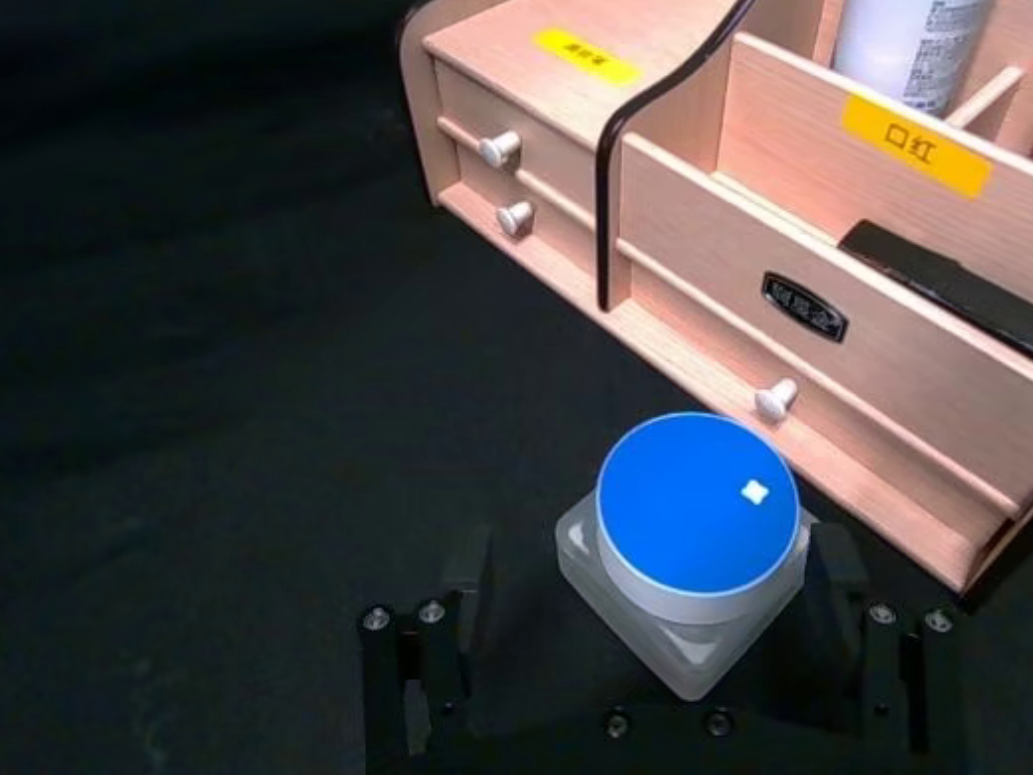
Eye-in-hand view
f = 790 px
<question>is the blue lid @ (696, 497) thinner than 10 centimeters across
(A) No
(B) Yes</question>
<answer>B</answer>
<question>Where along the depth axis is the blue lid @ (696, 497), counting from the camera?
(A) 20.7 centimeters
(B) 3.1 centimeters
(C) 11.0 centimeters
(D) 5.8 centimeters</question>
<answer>A</answer>
